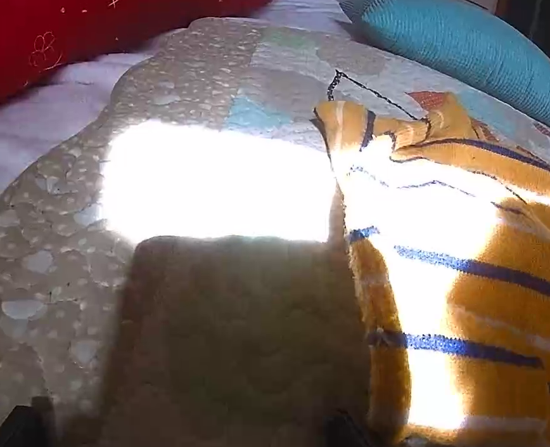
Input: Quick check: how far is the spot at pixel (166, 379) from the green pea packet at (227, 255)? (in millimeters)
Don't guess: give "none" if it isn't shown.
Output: none
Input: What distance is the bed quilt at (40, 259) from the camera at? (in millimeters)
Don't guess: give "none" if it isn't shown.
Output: I'd estimate 133 millimeters.
